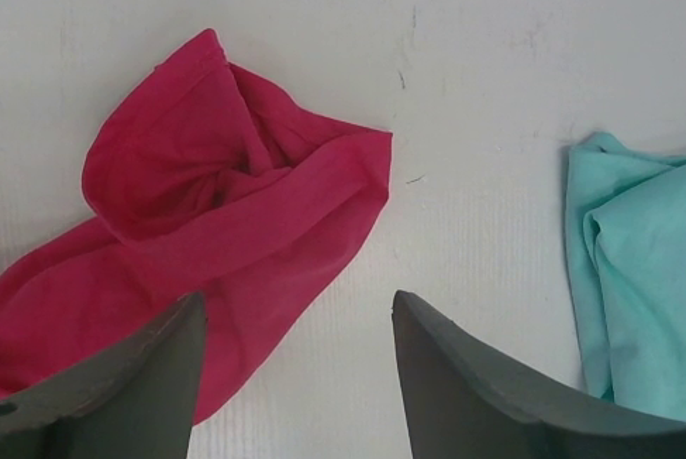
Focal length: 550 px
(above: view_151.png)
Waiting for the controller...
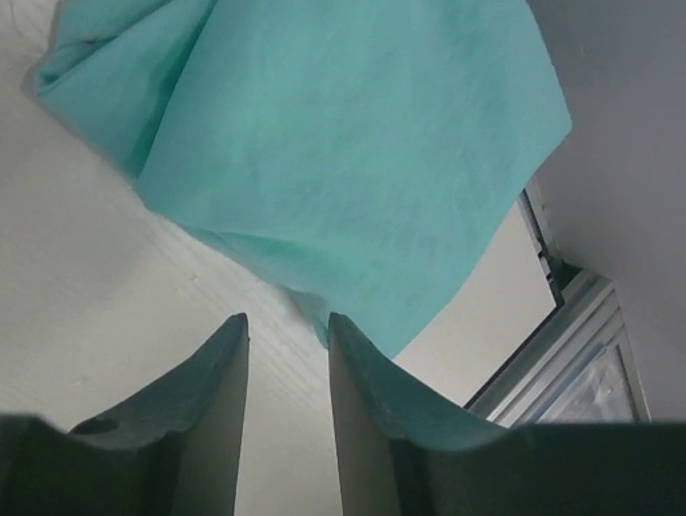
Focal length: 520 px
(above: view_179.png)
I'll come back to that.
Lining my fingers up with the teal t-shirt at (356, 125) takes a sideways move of 2.9 centimeters right.
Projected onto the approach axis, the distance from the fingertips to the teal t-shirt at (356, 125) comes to 10.1 centimeters.
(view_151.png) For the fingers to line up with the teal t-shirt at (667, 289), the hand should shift 24.5 centimeters right.
